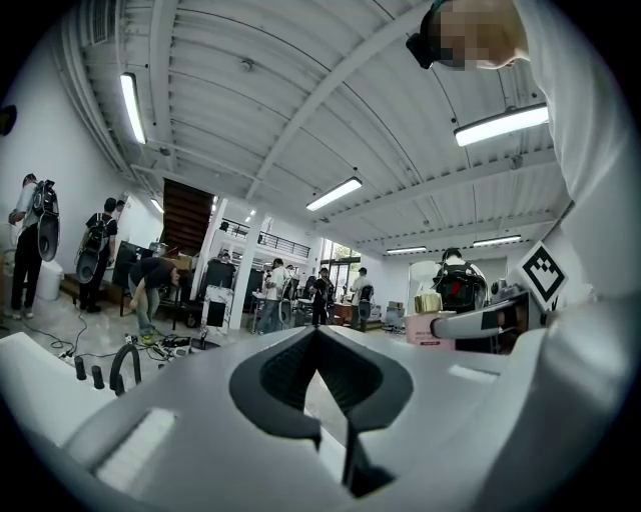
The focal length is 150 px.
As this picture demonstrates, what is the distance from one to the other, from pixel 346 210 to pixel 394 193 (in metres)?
1.120

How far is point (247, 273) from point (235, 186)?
6.100 feet

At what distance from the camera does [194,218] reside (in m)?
3.178

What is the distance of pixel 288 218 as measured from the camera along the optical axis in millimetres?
3651

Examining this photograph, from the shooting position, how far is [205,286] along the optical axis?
2.657 m

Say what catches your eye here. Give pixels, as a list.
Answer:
- bottle (424, 331)

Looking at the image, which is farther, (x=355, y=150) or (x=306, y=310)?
(x=306, y=310)

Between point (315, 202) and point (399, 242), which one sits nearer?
point (315, 202)

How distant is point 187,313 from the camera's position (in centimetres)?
213.0

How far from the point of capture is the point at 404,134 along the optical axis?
1319mm

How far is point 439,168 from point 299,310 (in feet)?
13.562

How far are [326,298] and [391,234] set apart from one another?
2.544m

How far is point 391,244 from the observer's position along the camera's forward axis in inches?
168.25

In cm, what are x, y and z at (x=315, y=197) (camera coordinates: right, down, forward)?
(-4.9, -115.0, 293.1)

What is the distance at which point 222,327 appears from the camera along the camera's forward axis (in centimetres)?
218.6

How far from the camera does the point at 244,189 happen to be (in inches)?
115.25

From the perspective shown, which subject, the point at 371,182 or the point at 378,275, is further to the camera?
the point at 378,275

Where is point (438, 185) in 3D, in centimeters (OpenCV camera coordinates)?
(174.9, -101.3, 176.2)
